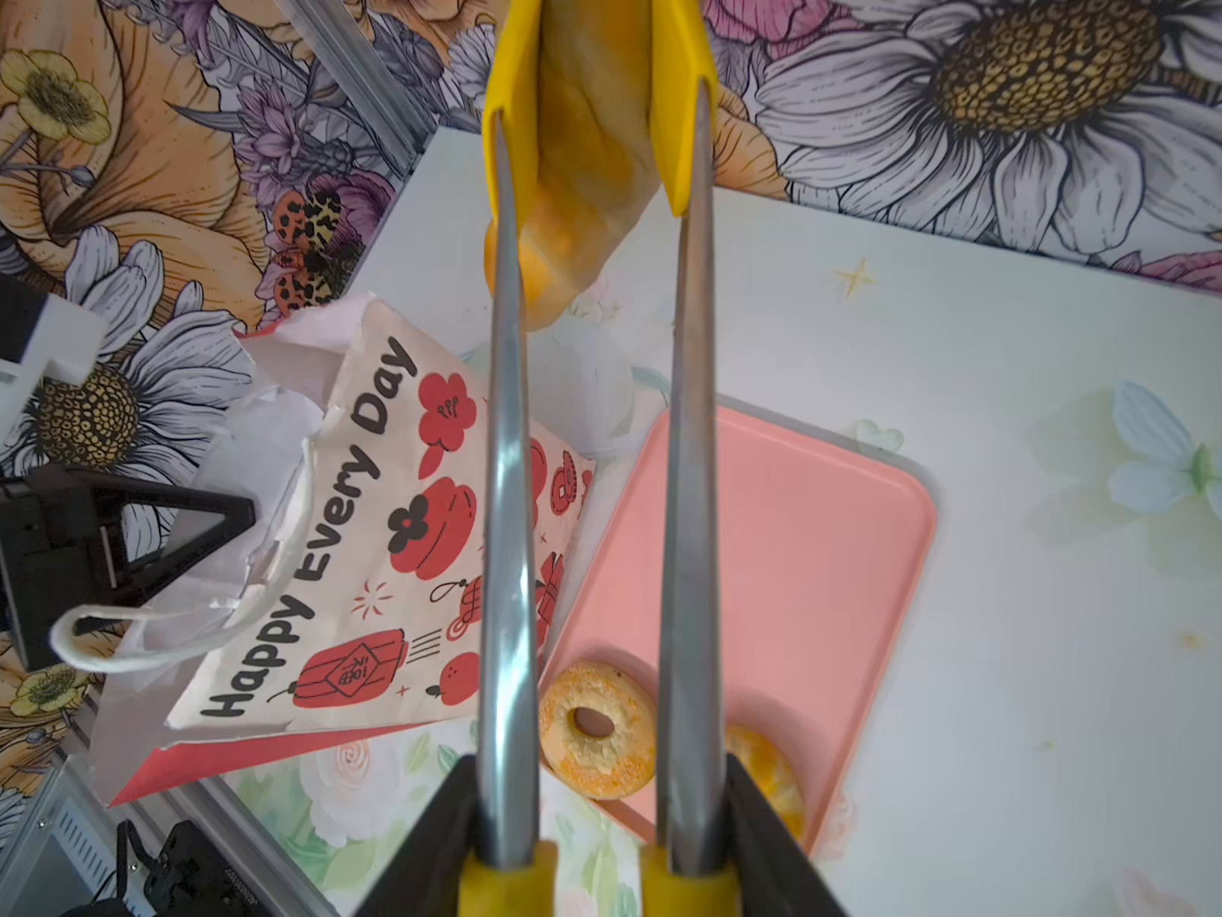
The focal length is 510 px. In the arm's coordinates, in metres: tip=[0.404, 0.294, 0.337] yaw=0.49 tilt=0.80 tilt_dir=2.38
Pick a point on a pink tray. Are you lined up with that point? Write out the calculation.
Pink tray: pixel (825, 517)
Where the gripper would land if lowered straight down: (599, 772)
Offset right in the picture ≈ 0.079 m
Offset up in the picture ≈ 0.105 m
Picture right, in the arm's axes = (cos(yaw), sin(yaw)) = (cos(0.49), sin(0.49)) = (0.882, 0.471)
Picture up, in the arm's axes = (-sin(yaw), cos(yaw)) = (-0.471, 0.882)
Move = offset right · picture right + offset up · picture up = 0.079 · (0.882, 0.471) + 0.105 · (-0.471, 0.882) = (0.020, 0.130) m
Target = tip + move = (0.404, 0.294) + (0.020, 0.130) = (0.424, 0.424) m
Distance to move = √(0.020² + 0.130²) = 0.132 m
Lined up (within 0.02 m)? 0.132 ≥ 0.02, so no
